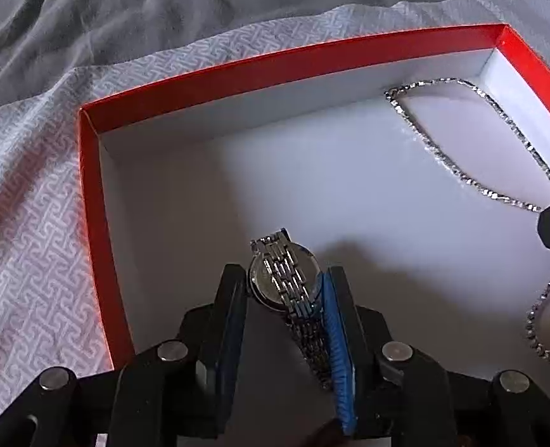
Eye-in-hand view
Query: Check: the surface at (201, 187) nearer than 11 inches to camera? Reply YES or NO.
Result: YES
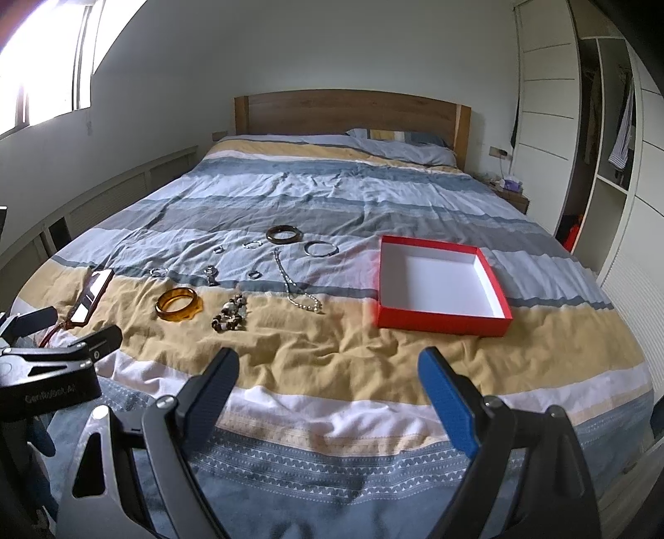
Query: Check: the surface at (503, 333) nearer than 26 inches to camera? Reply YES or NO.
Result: YES
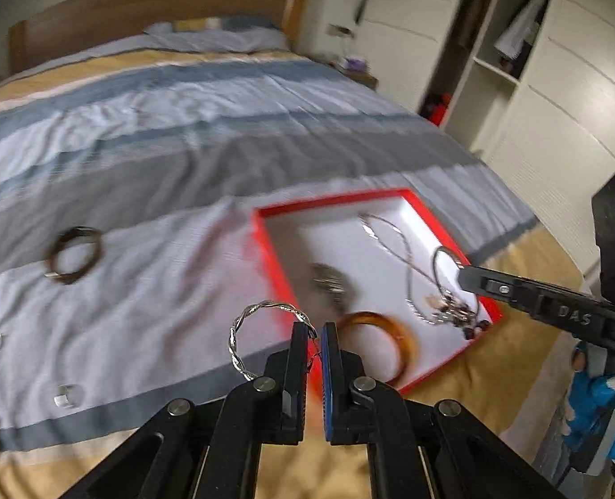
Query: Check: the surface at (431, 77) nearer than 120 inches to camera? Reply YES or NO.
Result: YES
